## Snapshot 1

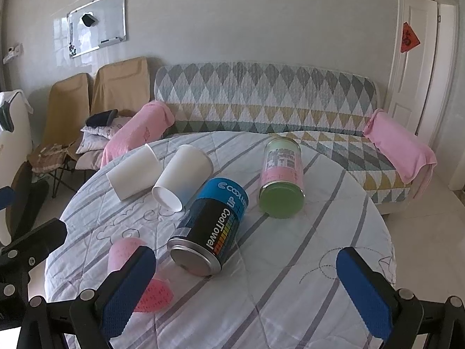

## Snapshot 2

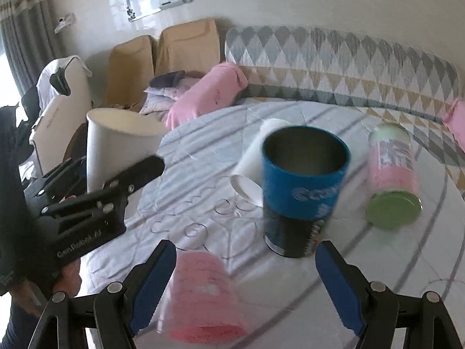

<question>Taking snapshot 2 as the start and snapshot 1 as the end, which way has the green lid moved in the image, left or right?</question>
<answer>Left</answer>
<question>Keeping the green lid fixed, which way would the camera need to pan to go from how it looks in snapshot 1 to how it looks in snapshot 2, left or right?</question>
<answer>Left</answer>
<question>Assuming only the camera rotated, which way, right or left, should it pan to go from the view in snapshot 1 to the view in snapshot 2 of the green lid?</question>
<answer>Left</answer>
